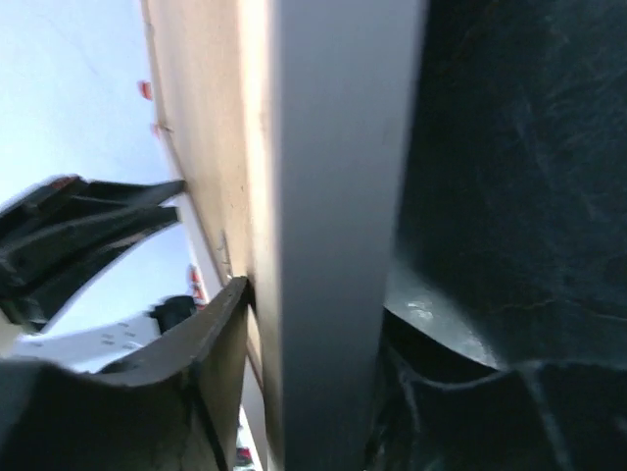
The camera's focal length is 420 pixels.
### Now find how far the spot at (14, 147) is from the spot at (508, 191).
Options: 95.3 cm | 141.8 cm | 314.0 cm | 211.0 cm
95.3 cm

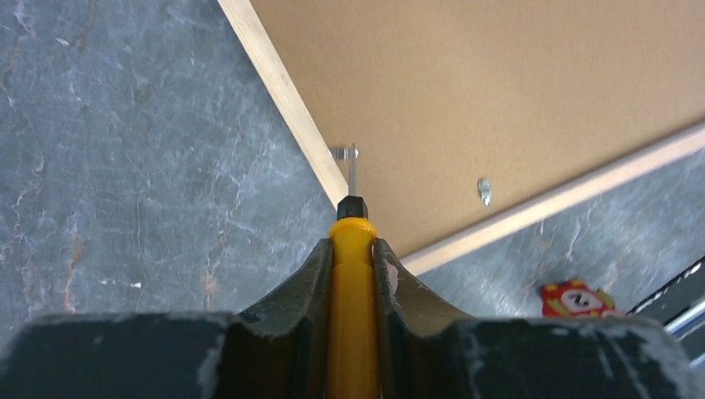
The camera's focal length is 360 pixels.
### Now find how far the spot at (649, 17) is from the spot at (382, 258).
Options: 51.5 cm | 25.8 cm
25.8 cm

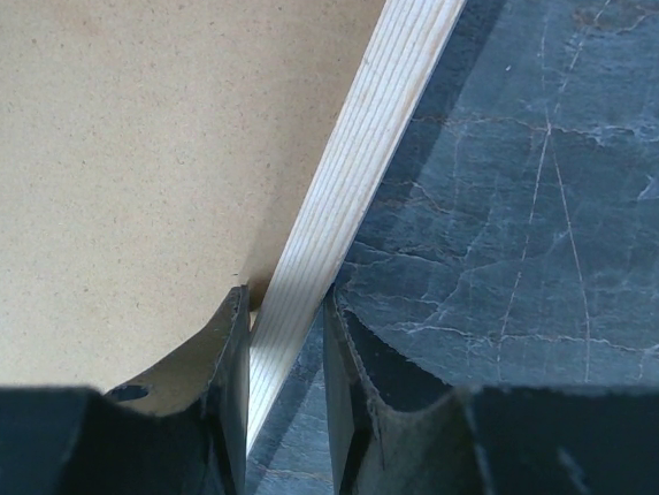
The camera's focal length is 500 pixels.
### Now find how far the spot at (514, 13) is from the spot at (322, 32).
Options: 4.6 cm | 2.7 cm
4.6 cm

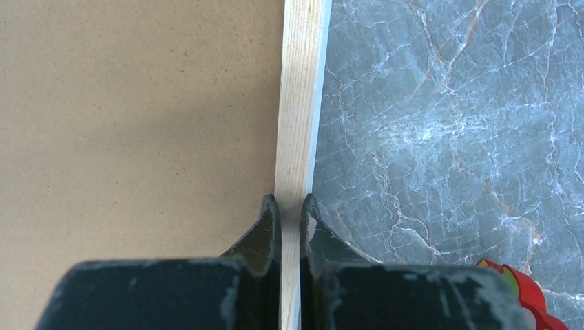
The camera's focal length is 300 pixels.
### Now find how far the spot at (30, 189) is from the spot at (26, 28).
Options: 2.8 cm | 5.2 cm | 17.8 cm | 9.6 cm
9.6 cm

